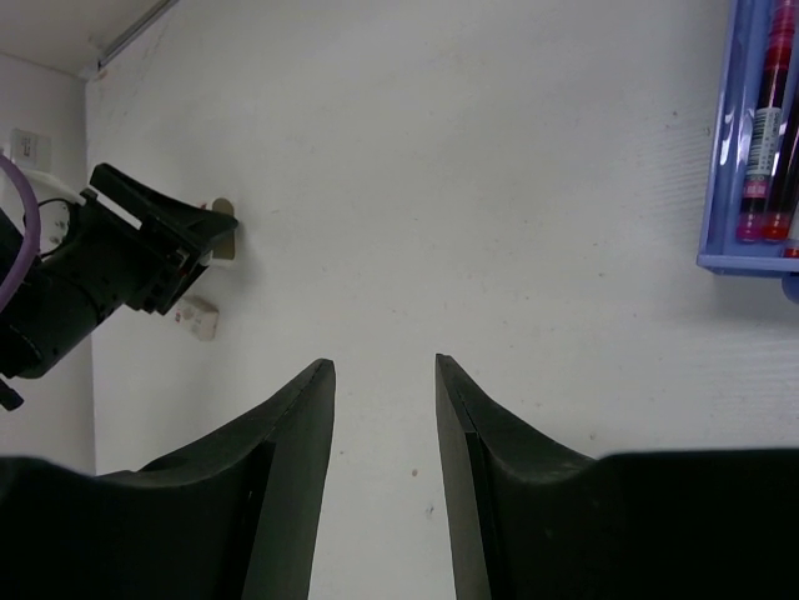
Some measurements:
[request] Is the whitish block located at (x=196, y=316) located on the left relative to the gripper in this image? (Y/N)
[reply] Y
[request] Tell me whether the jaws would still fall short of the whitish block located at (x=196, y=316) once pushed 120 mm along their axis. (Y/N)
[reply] Y
